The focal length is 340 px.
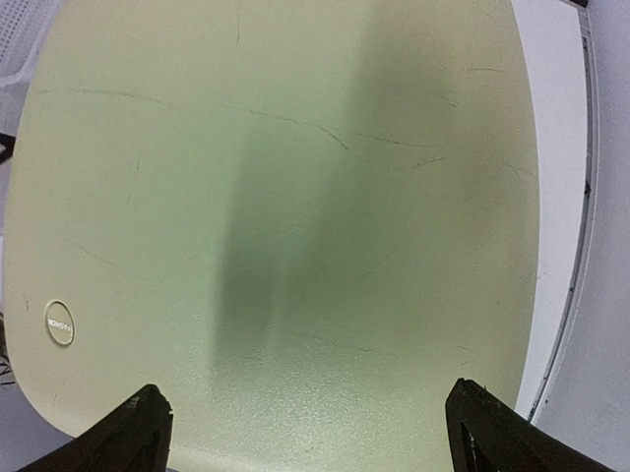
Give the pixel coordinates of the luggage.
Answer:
[295, 197]

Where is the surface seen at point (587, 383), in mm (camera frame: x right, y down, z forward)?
(327, 171, 277)

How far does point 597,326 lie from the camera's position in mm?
290

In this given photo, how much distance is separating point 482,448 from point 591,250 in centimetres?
39.3

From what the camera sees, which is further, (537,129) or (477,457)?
(537,129)

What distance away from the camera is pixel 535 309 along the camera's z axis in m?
0.33

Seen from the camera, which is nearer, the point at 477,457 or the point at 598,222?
the point at 477,457

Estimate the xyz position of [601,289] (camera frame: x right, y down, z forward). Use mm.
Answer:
(351, 63, 296)

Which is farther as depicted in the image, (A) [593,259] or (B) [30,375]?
(A) [593,259]

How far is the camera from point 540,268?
329 mm

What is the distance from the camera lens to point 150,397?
8.6 cm

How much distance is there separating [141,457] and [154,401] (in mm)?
19

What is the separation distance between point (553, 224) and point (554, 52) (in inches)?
9.42

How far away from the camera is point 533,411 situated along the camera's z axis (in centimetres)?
32.7

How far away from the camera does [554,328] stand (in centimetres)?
32.5

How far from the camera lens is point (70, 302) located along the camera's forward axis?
0.16 meters

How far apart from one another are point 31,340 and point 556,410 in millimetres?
540

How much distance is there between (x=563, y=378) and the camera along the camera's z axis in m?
0.32
